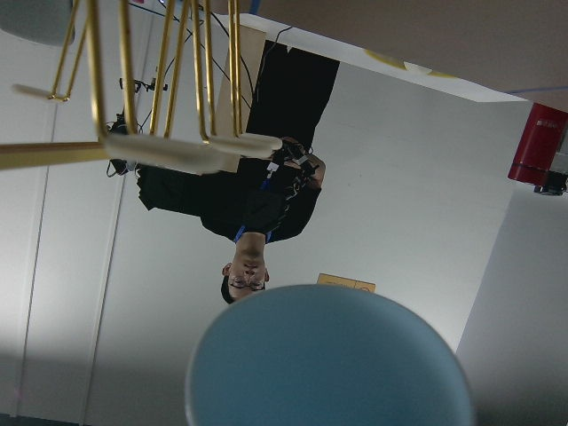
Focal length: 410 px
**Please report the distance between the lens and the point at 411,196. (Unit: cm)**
~266 cm

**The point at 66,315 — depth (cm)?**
~257 cm

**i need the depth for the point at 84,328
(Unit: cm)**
~260 cm

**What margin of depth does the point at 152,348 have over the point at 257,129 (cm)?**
~111 cm

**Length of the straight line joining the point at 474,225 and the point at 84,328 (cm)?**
~262 cm

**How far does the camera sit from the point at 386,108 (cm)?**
~252 cm

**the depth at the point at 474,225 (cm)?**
~276 cm

